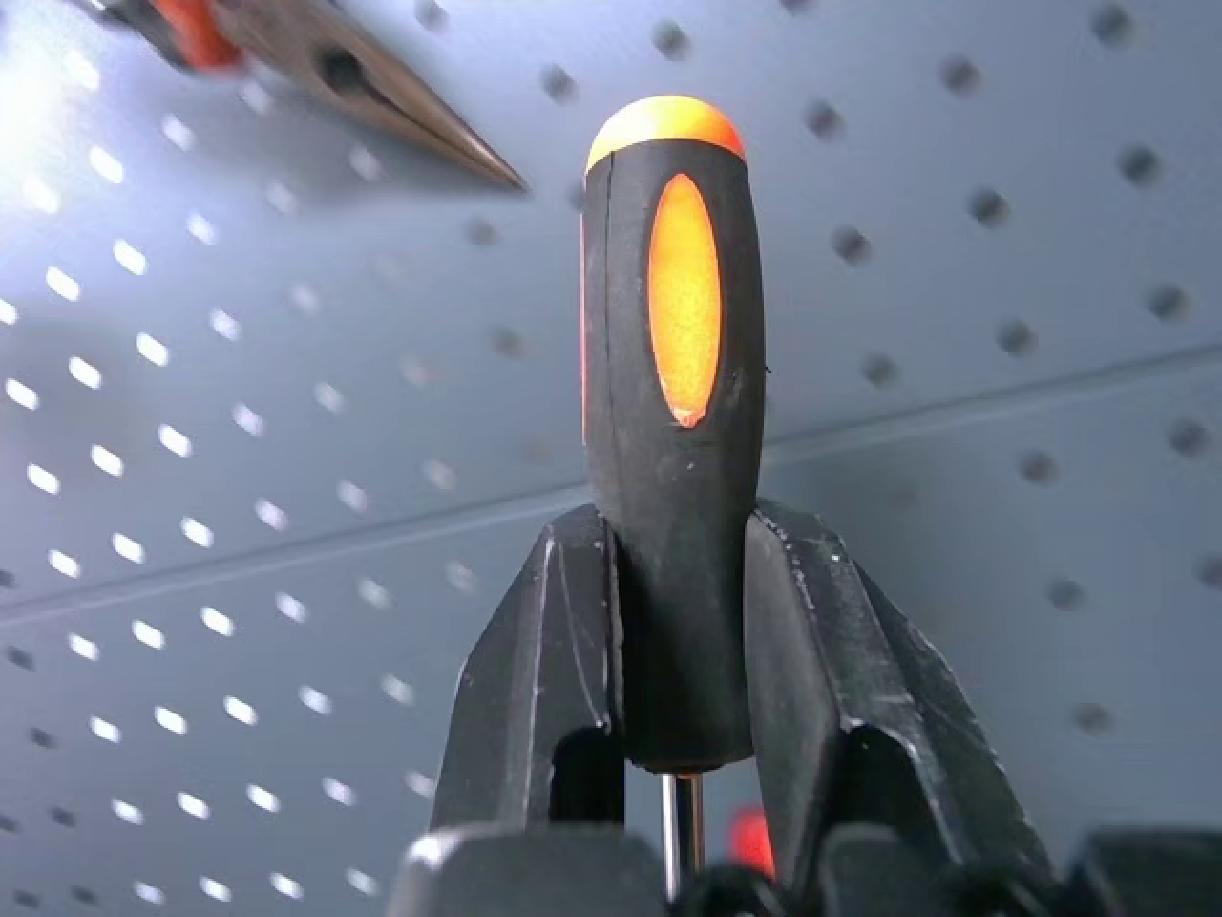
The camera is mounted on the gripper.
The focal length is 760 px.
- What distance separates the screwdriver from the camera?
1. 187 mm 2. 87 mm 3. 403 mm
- 2
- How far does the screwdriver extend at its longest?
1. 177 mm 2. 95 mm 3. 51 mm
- 2
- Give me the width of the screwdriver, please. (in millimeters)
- 19 mm
